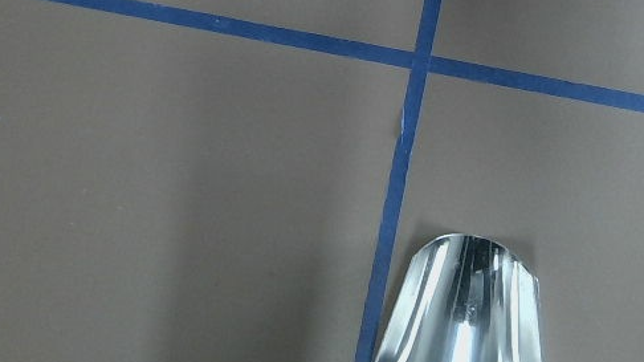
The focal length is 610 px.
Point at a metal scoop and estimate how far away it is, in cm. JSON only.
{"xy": [457, 361], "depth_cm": 33.3}
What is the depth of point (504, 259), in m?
0.346
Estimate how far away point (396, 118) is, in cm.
35.9
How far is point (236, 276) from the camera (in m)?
0.358
